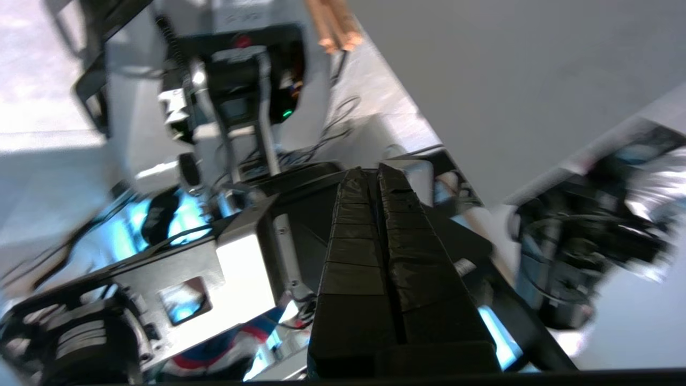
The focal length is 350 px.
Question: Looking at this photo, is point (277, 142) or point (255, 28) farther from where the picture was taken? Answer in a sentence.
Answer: I'd go with point (277, 142).

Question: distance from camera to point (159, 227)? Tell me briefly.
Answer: Roughly 1387 millimeters from the viewpoint.

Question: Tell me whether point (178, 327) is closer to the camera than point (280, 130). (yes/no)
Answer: Yes.

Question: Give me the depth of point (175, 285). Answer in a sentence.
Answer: Its depth is about 423 millimeters.

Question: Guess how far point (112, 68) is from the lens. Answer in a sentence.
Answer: That's 579 millimeters.

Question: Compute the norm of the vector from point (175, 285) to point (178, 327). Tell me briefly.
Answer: About 62 millimeters.

